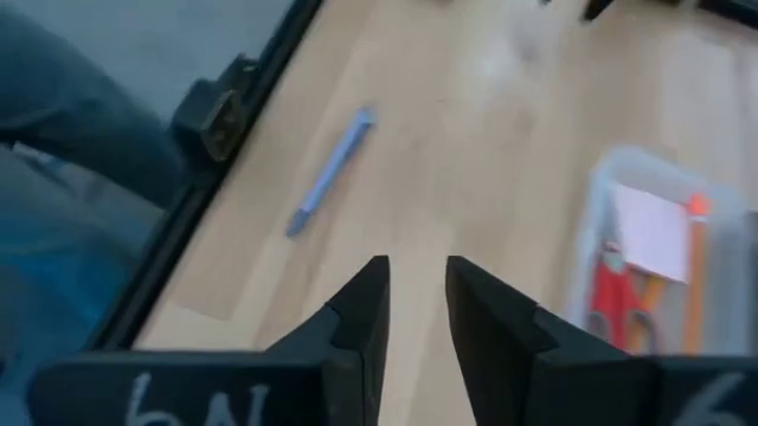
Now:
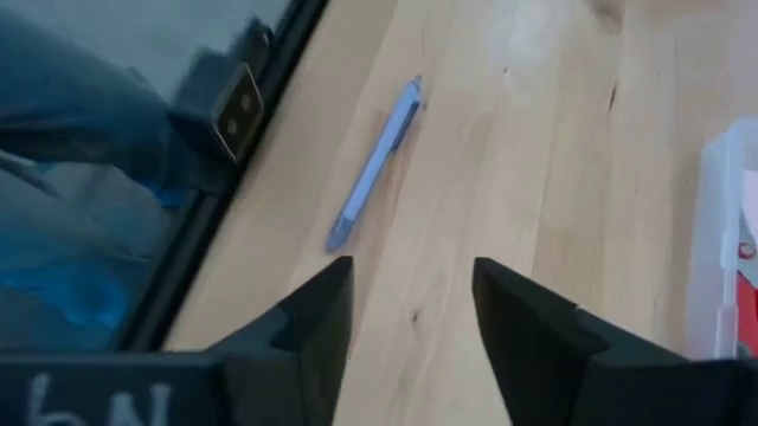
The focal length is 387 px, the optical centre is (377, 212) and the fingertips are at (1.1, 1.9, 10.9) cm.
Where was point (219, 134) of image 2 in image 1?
[208, 141]
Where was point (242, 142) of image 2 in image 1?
[227, 148]
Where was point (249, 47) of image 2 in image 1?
[234, 77]
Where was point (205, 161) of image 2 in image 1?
[195, 163]
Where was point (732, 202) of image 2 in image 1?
[599, 209]
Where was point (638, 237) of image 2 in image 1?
[536, 235]
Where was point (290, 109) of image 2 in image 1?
[265, 126]
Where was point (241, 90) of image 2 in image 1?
[226, 109]
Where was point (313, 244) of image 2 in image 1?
[276, 231]
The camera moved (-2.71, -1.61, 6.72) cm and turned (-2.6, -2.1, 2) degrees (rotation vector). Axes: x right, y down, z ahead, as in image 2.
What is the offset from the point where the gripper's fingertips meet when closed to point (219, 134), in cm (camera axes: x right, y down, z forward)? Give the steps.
Same point in image 1: (208, 141)
Lens distortion: small
With the camera's turn undone = (208, 141) rotated by (2.6, 2.1, -2) degrees = (221, 130)
Shift in y = 130 − 134 = -4 px, too small to triangulate
Depth ≈ 20.3 cm
Right of the camera = (x − centre x) × depth ÷ focal length = (219 − 377) × 20.3 ÷ 387 = -8.3 cm
Down from the camera = (y − centre y) × depth ÷ focal length = (134 − 212) × 20.3 ÷ 387 = -4.1 cm
Offset = (right, down, depth) − fingertips = (-8.3, -4.1, 20.3) − (1.1, 1.9, 10.9) = (-9.4, -6.0, 9.4) cm
If I closed now, would that point be between the fingertips? no
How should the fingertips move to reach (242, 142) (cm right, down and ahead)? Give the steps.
Same point in image 1: (227, 148)
Lens distortion: small
With the camera's turn undone = (227, 148) rotated by (2.6, 2.1, -2) degrees = (240, 136)
Shift in y = 136 − 142 = -6 px, too small to triangulate
Depth ≈ 22.7 cm
Right of the camera = (x − centre x) × depth ÷ focal length = (242 − 377) × 22.7 ÷ 387 = -7.9 cm
Down from the camera = (y − centre y) × depth ÷ focal length = (142 − 212) × 22.7 ÷ 387 = -4.1 cm
Offset = (right, down, depth) − fingertips = (-7.9, -4.1, 22.7) − (1.1, 1.9, 10.9) = (-9.0, -6.0, 11.8) cm
If I closed now, would that point be between the fingertips? no
